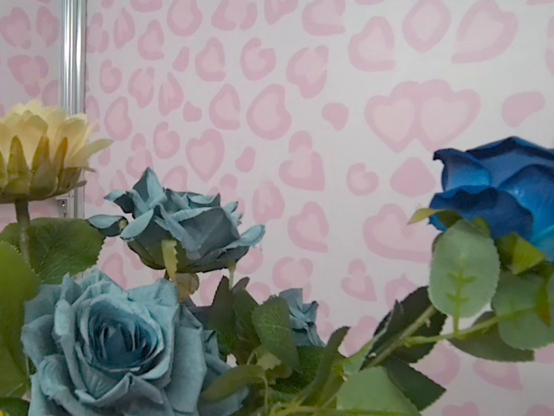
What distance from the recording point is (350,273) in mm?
625

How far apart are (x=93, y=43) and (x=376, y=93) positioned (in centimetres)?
53.0

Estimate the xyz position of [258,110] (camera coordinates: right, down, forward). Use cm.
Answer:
(-3.1, -13.0, 68.3)

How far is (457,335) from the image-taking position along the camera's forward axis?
18.0cm

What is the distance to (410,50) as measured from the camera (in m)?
0.59

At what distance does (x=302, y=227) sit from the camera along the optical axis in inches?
25.73

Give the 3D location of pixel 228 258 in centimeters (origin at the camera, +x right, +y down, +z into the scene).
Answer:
(-2.7, 2.5, 25.1)

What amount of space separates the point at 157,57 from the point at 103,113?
0.15 metres

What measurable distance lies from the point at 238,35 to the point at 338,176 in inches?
9.80

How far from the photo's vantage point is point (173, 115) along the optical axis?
75.2cm

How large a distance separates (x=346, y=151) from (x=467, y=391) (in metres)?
0.29

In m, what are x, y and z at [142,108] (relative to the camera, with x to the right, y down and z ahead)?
(-0.234, -0.159, 0.780)

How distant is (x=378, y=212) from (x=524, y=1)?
25.0 cm

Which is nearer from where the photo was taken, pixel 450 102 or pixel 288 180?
pixel 450 102

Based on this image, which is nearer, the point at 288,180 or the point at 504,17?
the point at 504,17

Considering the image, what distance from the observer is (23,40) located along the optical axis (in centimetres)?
75.4

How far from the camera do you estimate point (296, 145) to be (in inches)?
25.87

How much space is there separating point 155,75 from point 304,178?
316 millimetres

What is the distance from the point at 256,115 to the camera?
2.245 feet

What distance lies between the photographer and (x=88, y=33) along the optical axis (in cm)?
83.0
